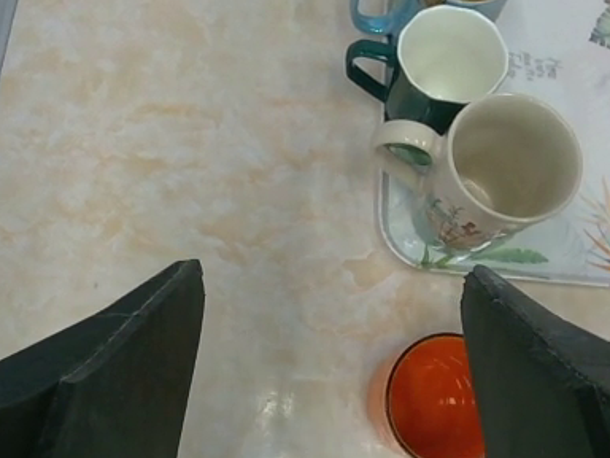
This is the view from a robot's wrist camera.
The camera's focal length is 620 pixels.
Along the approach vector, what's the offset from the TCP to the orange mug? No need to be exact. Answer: Approx. 10 centimeters.
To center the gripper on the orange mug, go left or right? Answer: Right.
